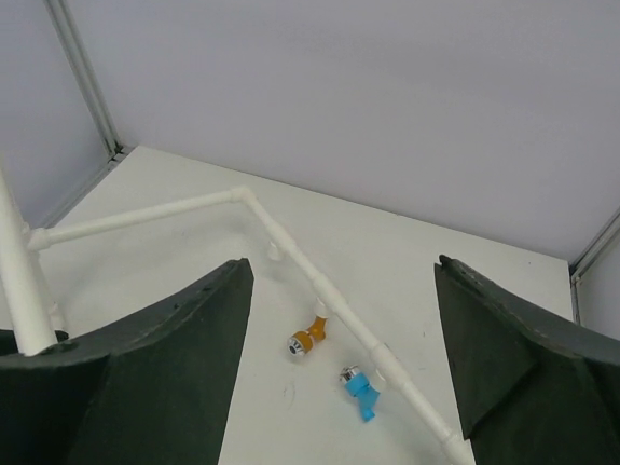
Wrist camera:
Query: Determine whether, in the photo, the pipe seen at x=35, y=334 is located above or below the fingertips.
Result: In the photo, the pipe seen at x=35, y=334 is below the fingertips.
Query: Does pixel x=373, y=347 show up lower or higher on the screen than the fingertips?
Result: In the camera image, pixel x=373, y=347 appears lower than the fingertips.
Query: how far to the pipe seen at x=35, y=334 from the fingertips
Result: My estimate: 40.5 cm.
